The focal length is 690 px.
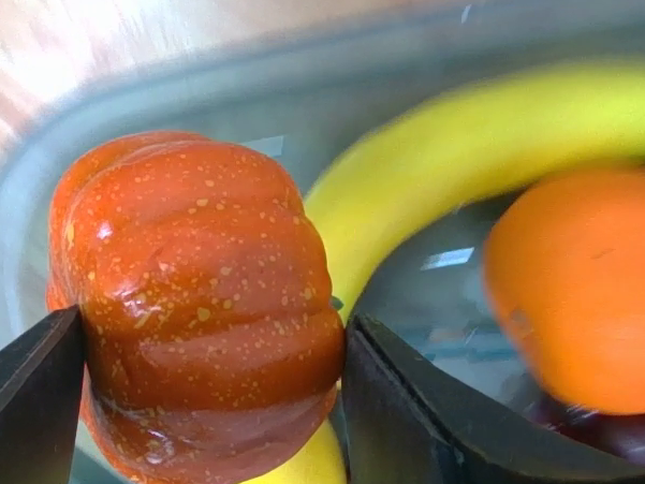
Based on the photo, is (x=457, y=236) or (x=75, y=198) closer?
(x=75, y=198)

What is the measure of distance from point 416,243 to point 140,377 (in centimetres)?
17.5

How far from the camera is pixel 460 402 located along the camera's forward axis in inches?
3.82

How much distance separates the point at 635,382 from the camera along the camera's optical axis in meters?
0.208

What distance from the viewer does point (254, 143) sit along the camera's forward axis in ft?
0.899

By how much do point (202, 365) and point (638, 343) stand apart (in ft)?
0.433

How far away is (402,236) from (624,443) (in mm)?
95

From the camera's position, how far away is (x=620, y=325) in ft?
0.656

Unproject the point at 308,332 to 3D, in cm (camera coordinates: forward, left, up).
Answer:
(13.0, 0.3, -1.7)

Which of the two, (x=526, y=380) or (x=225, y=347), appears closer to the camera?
(x=225, y=347)

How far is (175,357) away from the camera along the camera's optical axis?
0.120 m

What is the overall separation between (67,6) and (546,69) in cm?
18.1

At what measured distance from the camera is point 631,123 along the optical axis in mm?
226

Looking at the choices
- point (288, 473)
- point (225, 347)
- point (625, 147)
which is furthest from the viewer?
point (288, 473)

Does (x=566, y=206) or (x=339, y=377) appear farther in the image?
(x=566, y=206)

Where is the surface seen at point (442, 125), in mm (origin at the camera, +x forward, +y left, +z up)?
(233, -37, 38)

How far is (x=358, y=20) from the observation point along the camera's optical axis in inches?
10.13

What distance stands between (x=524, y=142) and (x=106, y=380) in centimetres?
15.4

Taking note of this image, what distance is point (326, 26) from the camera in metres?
0.259

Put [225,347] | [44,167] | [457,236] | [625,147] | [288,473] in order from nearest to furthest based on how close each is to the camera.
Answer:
[225,347], [44,167], [625,147], [288,473], [457,236]

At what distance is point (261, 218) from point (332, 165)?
0.146 meters

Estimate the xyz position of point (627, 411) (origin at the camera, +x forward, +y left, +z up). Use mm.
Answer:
(220, -88, -50)

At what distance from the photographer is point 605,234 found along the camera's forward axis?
20.4 cm
